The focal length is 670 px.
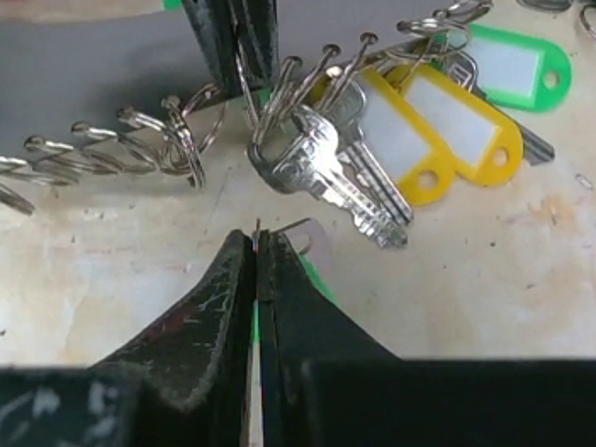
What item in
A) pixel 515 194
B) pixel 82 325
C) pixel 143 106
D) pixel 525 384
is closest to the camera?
pixel 525 384

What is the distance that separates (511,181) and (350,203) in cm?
5.3

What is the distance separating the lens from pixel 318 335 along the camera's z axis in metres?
0.088

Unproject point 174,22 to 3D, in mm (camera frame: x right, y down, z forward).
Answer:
(-29, -47, 152)

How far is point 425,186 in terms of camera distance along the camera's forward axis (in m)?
0.196

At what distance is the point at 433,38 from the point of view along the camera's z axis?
16.5 cm

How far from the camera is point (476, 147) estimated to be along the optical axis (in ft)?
0.653

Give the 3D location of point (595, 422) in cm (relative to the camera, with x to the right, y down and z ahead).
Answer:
(1.7, 1.1, 3.9)

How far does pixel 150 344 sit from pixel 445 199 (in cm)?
12.9

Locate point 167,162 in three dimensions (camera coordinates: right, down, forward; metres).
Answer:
(-0.030, -0.014, 0.150)

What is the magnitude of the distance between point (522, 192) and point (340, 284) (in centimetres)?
6.3

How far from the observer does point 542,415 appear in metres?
0.039

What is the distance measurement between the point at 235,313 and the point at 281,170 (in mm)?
76

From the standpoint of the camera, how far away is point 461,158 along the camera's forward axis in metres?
0.198

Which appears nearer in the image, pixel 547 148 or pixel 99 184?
pixel 99 184

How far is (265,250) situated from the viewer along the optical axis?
13.3 cm

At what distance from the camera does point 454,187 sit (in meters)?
0.199

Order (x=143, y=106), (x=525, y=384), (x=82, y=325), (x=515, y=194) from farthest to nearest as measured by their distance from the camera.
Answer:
(x=515, y=194)
(x=82, y=325)
(x=143, y=106)
(x=525, y=384)

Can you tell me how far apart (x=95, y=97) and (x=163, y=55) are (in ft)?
0.060

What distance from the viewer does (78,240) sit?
0.179m

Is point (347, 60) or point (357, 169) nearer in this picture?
point (347, 60)

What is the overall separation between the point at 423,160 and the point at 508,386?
15.8 centimetres
